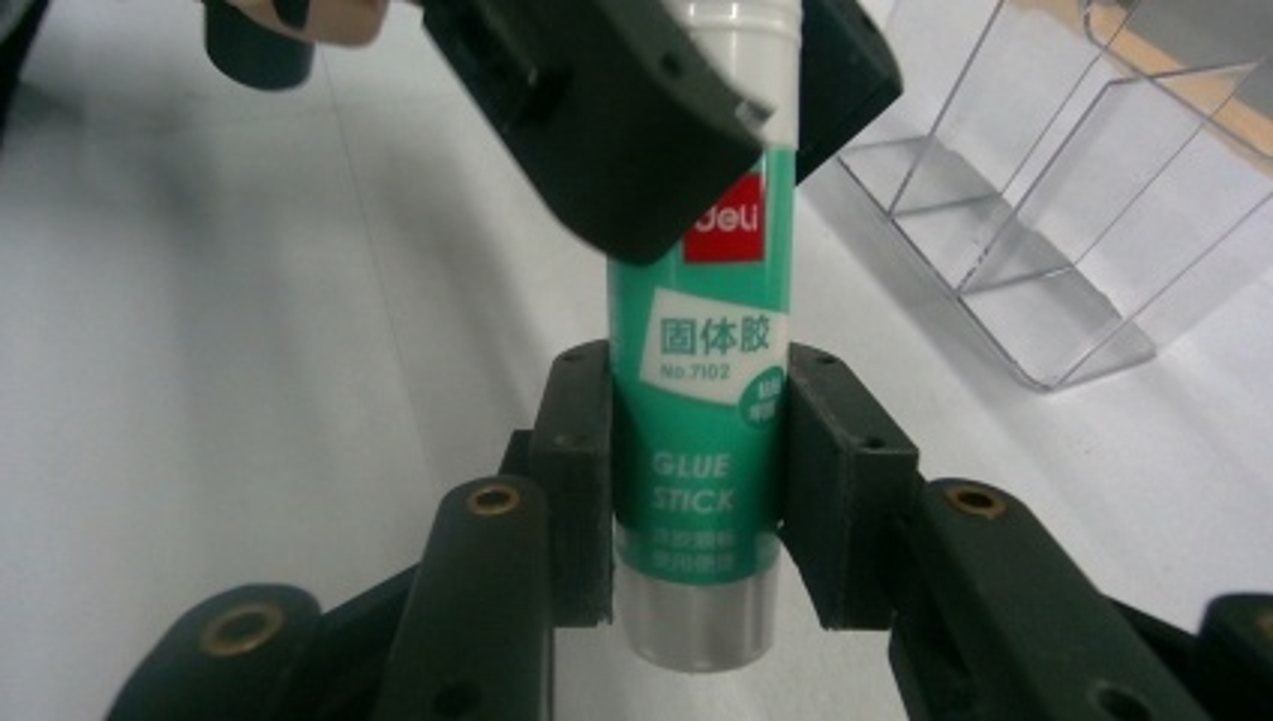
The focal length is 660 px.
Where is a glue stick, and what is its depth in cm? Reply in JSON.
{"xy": [701, 304], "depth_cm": 7.4}
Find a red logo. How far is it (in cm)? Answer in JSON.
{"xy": [728, 232], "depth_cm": 7.3}
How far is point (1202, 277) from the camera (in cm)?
17.5
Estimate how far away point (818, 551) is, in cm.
7.4
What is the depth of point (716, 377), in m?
0.075
